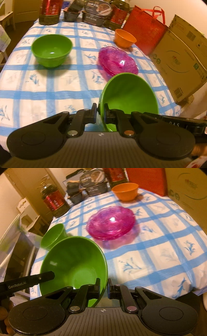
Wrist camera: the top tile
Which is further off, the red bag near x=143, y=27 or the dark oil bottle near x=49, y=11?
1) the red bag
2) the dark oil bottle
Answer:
1
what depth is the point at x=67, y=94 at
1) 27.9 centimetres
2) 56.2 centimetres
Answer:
1
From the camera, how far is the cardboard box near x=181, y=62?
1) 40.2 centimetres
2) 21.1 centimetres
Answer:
1
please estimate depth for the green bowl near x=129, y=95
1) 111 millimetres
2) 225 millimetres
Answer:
2
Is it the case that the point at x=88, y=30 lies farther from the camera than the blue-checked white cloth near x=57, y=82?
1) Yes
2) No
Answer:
1
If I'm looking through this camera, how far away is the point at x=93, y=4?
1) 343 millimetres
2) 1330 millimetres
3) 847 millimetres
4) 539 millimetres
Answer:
4
